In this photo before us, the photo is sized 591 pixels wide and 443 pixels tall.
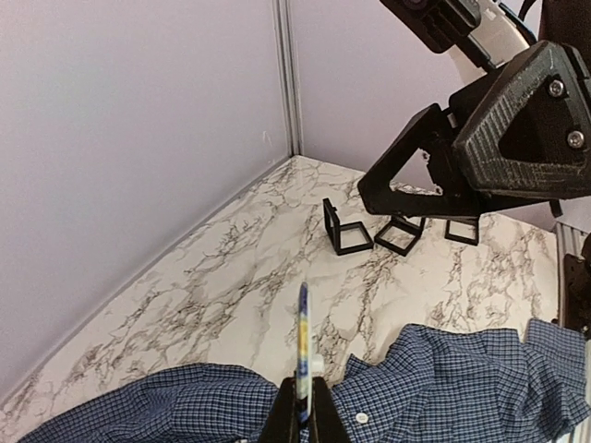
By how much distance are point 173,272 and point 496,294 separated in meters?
0.575

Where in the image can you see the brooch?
[303, 341]

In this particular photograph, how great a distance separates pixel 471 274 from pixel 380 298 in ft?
0.572

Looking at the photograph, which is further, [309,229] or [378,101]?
[378,101]

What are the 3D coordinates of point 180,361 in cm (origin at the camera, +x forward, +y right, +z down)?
(40.5, -17.8, 19.6)

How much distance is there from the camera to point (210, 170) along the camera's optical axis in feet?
2.169

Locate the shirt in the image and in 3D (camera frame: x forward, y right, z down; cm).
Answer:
[462, 379], at (33.2, 20.7, 19.6)

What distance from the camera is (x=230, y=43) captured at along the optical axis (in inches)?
22.75

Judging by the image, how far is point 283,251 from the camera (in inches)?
22.34

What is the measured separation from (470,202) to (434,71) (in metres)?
0.538

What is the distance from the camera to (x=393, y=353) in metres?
0.360

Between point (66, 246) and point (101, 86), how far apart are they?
0.271 metres

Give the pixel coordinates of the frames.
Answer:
(346, 229)

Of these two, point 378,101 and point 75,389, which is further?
point 378,101

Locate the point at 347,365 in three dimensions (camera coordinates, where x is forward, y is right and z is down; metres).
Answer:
(0.383, 0.061, 0.182)

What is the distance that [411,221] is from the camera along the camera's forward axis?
1.968 feet

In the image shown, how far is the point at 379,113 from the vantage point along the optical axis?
0.685 meters

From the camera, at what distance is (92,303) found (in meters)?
0.489

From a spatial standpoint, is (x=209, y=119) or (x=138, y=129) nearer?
(x=138, y=129)

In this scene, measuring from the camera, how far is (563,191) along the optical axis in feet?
0.261
